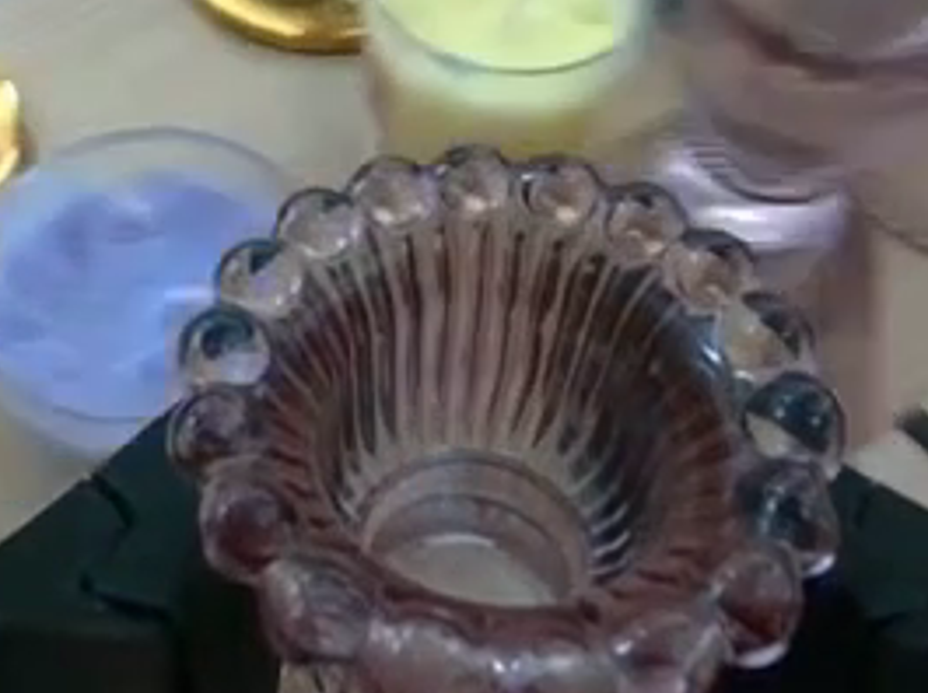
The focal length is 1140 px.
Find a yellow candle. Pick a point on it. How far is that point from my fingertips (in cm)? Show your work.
Where the fingertips would meet: at (447, 388), depth: about 11.0 cm
Yellow candle: at (509, 1), depth: about 21.0 cm
Ahead = object depth - fingertip depth = 21.0 - 11.0 = 10.0 cm
Right of the fingertips: about 2.1 cm
Down from the fingertips: about -5.4 cm
Straight-line distance = sqrt(ahead^2 + right^2 + down^2) = sqrt(10.0^2 + 2.1^2 + (-5.4)^2) = 11.6 cm
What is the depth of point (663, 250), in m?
0.080
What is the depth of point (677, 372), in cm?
7.8
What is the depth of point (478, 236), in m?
0.083
